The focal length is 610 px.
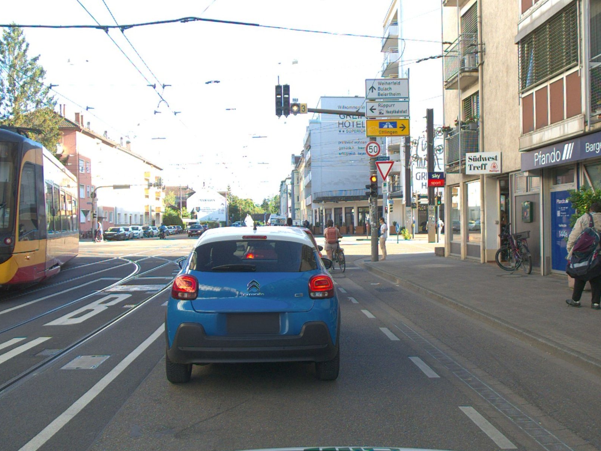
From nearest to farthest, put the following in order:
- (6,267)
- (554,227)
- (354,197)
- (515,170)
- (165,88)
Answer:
1. (6,267)
2. (554,227)
3. (515,170)
4. (165,88)
5. (354,197)

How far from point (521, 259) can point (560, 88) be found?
4.62 m

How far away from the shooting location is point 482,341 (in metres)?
7.84

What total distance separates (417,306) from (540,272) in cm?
543

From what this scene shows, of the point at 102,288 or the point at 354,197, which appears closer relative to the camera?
the point at 102,288

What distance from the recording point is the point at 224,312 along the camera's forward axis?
217 inches

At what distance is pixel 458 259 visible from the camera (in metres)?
20.7

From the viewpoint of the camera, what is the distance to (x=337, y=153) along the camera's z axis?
7400 centimetres

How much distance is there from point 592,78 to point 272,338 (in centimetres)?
914

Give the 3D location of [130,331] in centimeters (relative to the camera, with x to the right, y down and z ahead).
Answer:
(-246, 146, 889)

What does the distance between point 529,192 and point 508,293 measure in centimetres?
517

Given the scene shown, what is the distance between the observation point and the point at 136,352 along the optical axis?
24.4 ft

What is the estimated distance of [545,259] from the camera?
14.6 m

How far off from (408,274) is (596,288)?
7467mm

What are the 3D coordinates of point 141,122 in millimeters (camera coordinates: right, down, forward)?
(-13232, -8197, 51006)

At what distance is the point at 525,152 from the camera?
51.7 ft

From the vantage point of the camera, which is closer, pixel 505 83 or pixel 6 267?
pixel 6 267

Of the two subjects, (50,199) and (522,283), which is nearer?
(522,283)

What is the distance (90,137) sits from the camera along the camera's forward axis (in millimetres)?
74241

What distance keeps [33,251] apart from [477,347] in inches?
381

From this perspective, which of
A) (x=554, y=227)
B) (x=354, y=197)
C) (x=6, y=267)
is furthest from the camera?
(x=354, y=197)

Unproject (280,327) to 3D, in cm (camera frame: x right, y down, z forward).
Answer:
(-18, 87, 549)

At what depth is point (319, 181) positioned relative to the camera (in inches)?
2918
